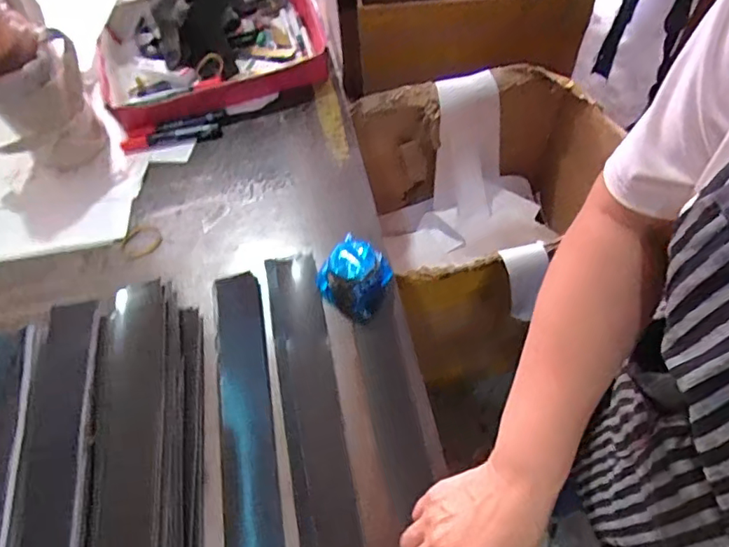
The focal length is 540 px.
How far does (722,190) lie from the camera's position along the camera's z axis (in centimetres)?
27.4

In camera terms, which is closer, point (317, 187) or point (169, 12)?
point (317, 187)

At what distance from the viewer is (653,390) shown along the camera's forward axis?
399mm

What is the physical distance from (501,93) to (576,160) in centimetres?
22.7

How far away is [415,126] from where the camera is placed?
114.7 cm

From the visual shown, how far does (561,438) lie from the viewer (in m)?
0.385

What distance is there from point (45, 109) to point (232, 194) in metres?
0.236

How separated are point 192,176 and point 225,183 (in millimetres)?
48

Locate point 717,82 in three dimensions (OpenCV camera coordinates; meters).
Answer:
(0.184, -0.099, 0.286)

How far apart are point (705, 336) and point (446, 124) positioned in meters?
0.933

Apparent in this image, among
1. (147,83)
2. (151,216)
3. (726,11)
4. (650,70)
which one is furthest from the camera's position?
(650,70)

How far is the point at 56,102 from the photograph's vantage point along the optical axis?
642mm

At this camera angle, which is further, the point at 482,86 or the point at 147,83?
the point at 482,86

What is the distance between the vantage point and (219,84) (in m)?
0.748

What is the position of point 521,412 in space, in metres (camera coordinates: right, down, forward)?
(0.115, 0.102, 0.400)

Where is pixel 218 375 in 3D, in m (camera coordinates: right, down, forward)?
(-0.155, 0.108, 0.567)

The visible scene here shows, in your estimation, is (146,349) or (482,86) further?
(482,86)

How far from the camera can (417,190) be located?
134.2cm

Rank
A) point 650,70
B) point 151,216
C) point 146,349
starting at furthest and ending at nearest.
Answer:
point 650,70, point 151,216, point 146,349

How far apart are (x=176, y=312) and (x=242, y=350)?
0.269 feet

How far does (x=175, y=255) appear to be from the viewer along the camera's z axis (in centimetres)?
64.7

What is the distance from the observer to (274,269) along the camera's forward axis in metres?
0.620

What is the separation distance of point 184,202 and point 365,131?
1.753 feet
